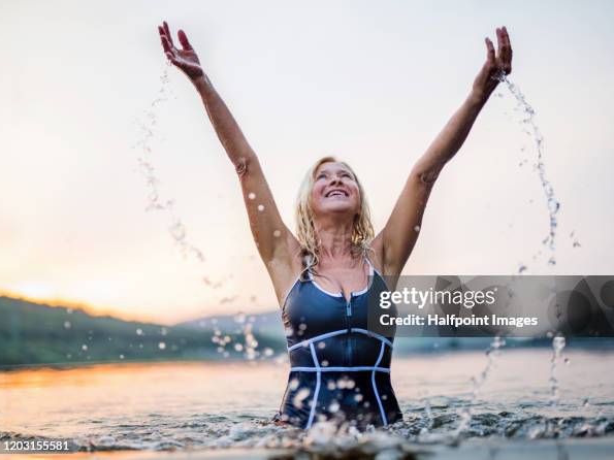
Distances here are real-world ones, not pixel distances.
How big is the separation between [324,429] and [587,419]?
1230 mm

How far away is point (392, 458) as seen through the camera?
202 centimetres

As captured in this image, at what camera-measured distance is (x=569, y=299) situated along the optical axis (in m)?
3.90

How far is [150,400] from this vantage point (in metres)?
6.07

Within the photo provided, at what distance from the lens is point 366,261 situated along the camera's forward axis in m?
3.24

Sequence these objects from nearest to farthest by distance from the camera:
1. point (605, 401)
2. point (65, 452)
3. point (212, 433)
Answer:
point (65, 452) < point (212, 433) < point (605, 401)

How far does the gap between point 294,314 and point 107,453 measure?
927mm

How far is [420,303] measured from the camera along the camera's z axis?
135 inches

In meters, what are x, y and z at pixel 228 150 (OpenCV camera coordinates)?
(-0.35, -0.36, 3.27)

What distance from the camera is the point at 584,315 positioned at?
159 inches

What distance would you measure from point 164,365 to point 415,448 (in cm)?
839

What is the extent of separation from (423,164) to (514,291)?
3.04ft

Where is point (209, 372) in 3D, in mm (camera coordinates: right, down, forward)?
(-1204, 1775, 8967)

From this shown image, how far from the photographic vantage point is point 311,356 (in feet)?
9.96

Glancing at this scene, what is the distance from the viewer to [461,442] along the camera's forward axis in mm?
2322

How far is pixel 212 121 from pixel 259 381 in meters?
5.30

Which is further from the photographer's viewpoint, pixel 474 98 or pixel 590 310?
pixel 590 310

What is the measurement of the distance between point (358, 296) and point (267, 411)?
278cm

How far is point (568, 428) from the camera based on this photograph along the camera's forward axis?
114 inches

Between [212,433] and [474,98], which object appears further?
[212,433]

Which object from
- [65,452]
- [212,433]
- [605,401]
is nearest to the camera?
[65,452]

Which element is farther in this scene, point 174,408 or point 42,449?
point 174,408

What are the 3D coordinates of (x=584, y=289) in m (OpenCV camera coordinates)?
(1.51, 0.32, 3.92)
